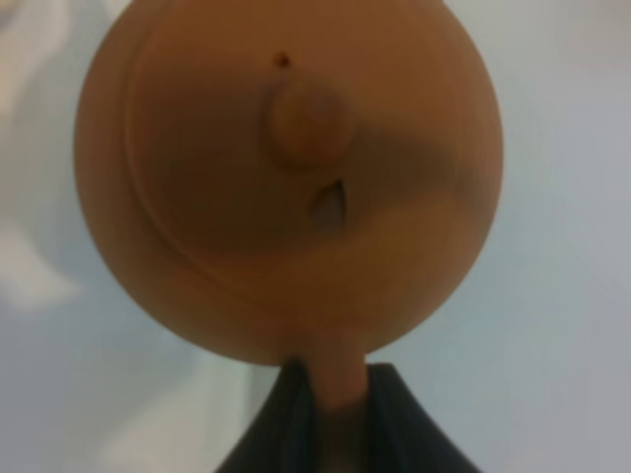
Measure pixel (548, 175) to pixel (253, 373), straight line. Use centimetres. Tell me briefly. The Euclidean distance from pixel (548, 175) to pixel (253, 373) measures 19.3 centimetres.
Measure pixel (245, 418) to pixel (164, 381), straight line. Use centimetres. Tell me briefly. The Euclidean distance from pixel (245, 418) to pixel (164, 381) measures 8.2 centimetres.
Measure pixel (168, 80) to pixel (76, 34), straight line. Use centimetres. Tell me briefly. The Euclidean distance from pixel (168, 80) to pixel (76, 34) measures 8.9 centimetres.
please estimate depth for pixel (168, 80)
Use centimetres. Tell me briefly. From the lens, pixel (168, 80) is about 13.7 centimetres away.
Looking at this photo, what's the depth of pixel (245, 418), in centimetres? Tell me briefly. Measured from the camera, pixel (245, 418) is 33.6 centimetres away.
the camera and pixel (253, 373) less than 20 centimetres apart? no
